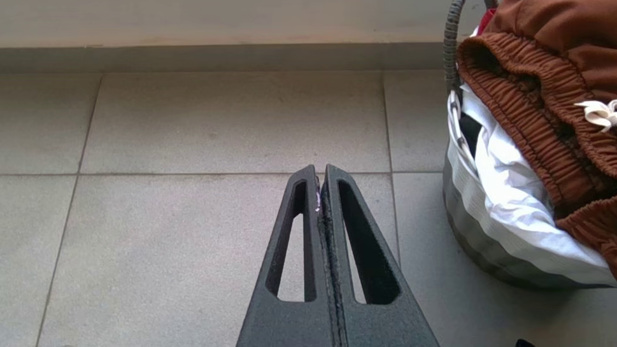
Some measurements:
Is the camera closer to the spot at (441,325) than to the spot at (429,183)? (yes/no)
Yes.
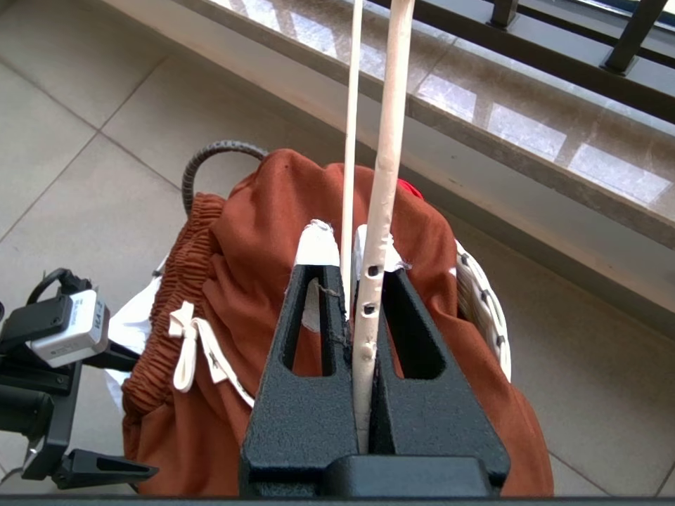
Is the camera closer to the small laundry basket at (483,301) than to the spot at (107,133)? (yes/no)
Yes.
